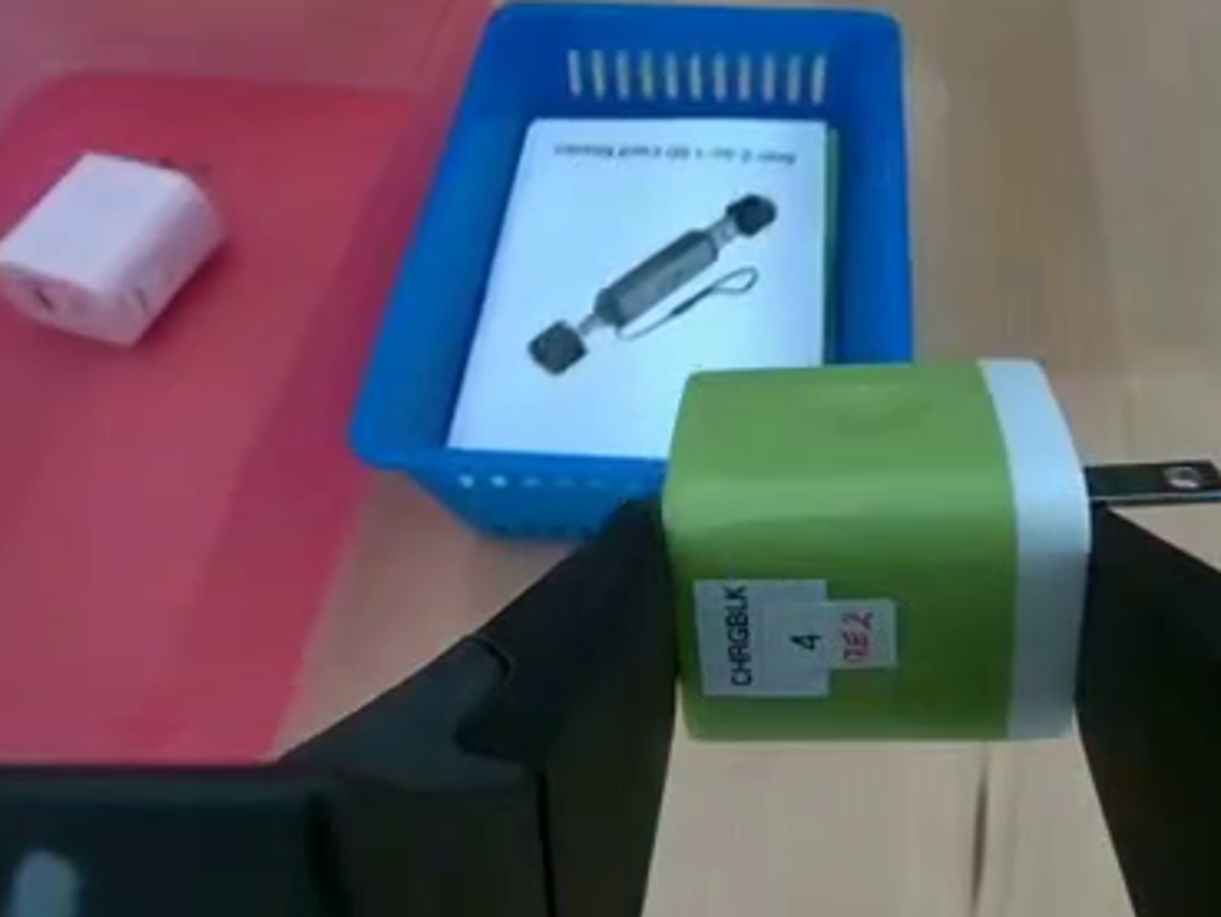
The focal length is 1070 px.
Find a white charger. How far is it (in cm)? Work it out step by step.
Position in the image: (90, 266)
Endpoints: (38, 320), (181, 177)
Size in the image = √((181 - 38)² + (320 - 177)²) = 202 px
Real size ≈ 5.5 cm
Depth = focal length × real size / size in the image = 1070 × 5.5 / 202 = 29.1 cm
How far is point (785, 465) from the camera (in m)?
0.10
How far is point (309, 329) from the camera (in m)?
0.30
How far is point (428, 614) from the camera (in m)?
0.25
